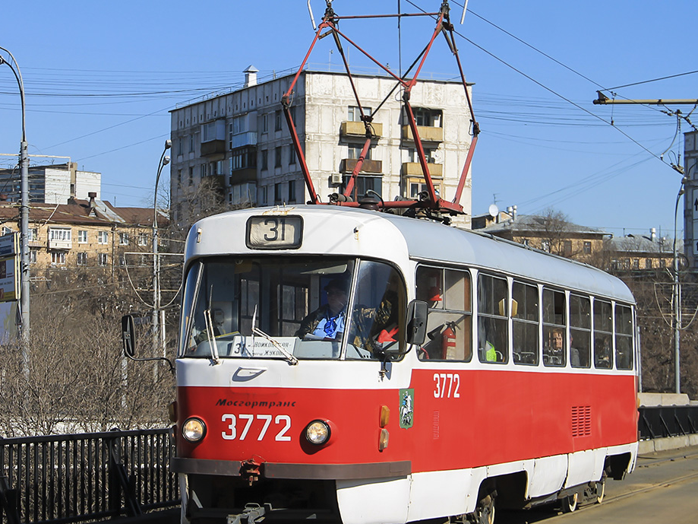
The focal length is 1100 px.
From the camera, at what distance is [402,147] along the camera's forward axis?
68.3 m

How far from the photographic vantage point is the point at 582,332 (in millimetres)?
12938

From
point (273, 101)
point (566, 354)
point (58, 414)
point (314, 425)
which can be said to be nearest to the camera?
point (314, 425)

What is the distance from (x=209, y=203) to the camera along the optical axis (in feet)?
226

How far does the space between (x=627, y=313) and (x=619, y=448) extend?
195 cm

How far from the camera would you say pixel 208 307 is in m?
8.91

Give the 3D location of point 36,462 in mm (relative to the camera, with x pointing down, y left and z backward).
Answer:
(1754, 2747, -9600)

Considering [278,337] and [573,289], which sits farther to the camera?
[573,289]

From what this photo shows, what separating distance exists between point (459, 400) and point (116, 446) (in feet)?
11.5

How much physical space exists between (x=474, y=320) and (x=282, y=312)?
2.06m

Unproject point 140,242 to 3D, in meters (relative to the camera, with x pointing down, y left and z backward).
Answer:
(-1.25, 13.17, -69.38)

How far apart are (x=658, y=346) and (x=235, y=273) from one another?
64780mm

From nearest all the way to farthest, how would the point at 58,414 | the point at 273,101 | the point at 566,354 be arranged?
the point at 566,354, the point at 58,414, the point at 273,101

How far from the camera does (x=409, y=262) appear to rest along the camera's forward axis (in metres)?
9.01

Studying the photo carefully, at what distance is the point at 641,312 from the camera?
7234 centimetres

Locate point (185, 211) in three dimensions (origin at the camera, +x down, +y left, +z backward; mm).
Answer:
(-3044, 9916, -66602)

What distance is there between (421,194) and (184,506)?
409 cm

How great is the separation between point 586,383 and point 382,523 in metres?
5.19

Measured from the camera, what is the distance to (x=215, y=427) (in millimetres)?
8528

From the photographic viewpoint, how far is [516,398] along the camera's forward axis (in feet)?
35.2

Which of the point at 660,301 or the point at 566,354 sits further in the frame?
the point at 660,301

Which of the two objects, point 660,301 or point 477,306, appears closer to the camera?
point 477,306

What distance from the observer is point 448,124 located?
68.6 meters
